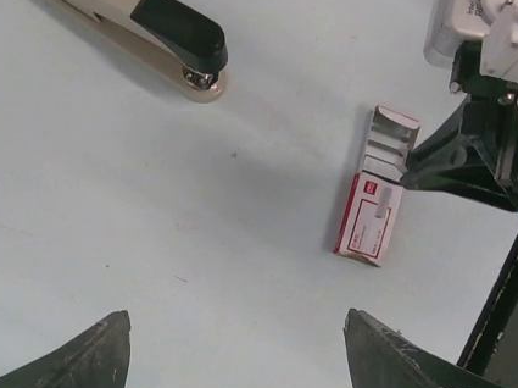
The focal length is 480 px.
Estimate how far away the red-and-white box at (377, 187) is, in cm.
39.4
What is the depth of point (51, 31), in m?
0.352
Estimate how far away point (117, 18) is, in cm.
32.3
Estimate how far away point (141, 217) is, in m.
0.359
